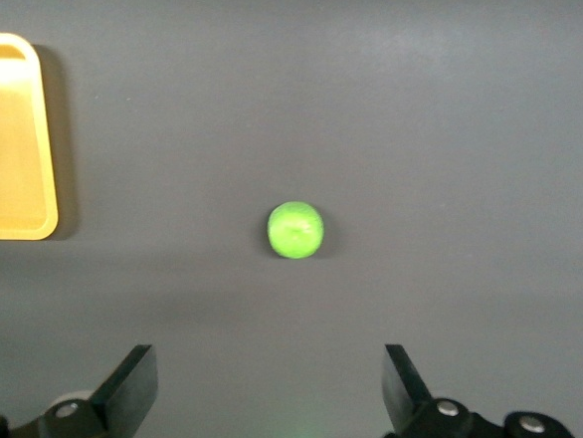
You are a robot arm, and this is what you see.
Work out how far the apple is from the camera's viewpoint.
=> 482 millimeters
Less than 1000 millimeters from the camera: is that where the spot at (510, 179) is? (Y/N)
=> Y
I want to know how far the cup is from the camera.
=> cup not visible
